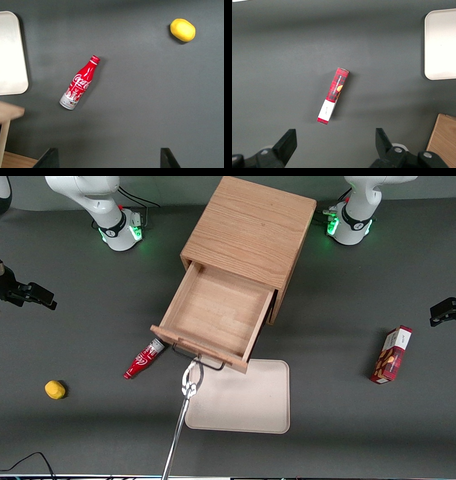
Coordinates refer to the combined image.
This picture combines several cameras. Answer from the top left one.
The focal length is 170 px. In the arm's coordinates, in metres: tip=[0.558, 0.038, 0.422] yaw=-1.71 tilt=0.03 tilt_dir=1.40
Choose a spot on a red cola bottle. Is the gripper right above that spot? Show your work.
Red cola bottle: at (79, 84)
Going straight down, the gripper lands at: (119, 91)
Offset right in the picture ≈ -0.119 m
Offset up in the picture ≈ 0.031 m
Picture right, in the arm's axes = (cos(yaw), sin(yaw)) = (cos(-1.71), sin(-1.71)) = (-0.139, -0.990)
Picture up, in the arm's axes = (-sin(yaw), cos(yaw)) = (0.990, -0.139)
Move = offset right × picture right + offset up × picture up = -0.119 × (-0.139, -0.990) + 0.031 × (0.990, -0.139) = (0.047, 0.114) m
Target = tip + move = (0.558, 0.038) + (0.047, 0.114) = (0.605, 0.152) m
Length of the move = √(0.047² + 0.114²) = 0.123 m
Lined up (within 0.02 m)? 0.123 ≥ 0.02, so no
